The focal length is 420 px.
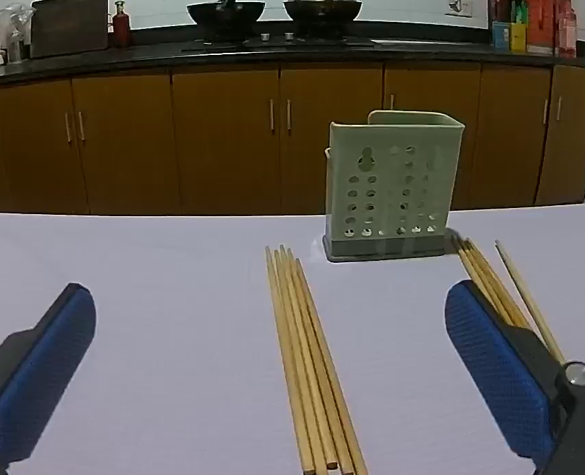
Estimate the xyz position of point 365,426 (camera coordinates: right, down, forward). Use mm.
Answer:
(48, 126, 257)

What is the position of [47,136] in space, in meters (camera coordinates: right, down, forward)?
(-0.933, -0.355, 1.378)

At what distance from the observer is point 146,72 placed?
1.32 m

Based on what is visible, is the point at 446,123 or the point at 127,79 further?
the point at 127,79

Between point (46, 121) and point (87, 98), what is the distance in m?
0.20

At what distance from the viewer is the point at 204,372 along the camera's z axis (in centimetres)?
30.0

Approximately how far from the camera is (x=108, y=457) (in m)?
0.22

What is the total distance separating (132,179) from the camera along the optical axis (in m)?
1.50

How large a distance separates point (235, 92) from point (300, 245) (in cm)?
107.2

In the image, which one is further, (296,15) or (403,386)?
(296,15)

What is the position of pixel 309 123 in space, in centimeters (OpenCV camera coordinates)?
(6.2, -40.5, 147.1)

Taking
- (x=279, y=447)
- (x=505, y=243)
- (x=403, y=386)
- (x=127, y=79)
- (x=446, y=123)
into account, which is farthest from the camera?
(x=127, y=79)

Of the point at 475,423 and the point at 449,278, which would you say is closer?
the point at 475,423

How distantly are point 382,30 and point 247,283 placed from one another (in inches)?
72.65

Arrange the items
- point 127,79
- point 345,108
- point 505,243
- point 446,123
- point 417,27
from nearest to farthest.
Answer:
point 446,123, point 505,243, point 127,79, point 345,108, point 417,27

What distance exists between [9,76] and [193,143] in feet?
2.58

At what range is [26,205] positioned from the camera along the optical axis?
1.50 meters

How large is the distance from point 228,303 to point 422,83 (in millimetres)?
1346

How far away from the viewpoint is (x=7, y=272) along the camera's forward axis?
389mm

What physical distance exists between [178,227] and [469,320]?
434 mm

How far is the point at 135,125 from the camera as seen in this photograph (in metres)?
1.40

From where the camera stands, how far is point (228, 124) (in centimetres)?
144.3

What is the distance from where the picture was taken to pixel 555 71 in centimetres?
145.4
